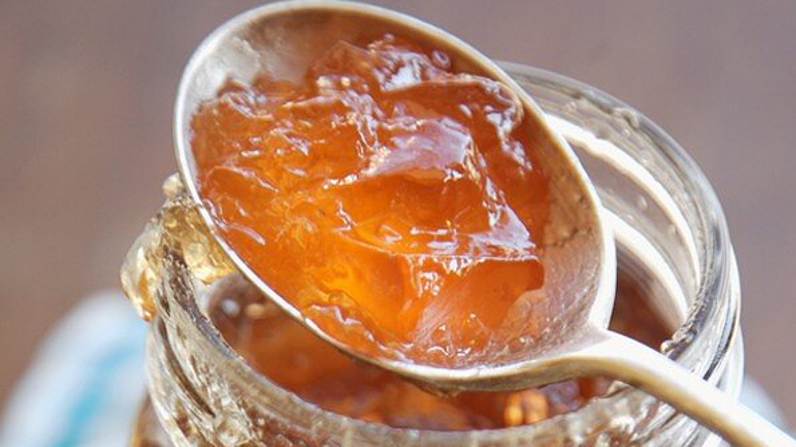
Work out how far the jelly chunk near [385, 200] is from the camera's viewpoint. Give it in inches. No need to be exact. 13 inches
Range to the spoon bowl near [360, 24]? Give it in inches. No need to be exact. 13 inches
From where this photo was taken, how far away is the spot at pixel [316, 210]? Give it in inches. No need to be exact. 13 inches
Depth reading at the spot at pixel [756, 139]? Give it in inches. No need to be exact. 19 inches
How much distance separates the camera from the spot at pixel [459, 246]? Give it in inches. No need to be exact. 13 inches
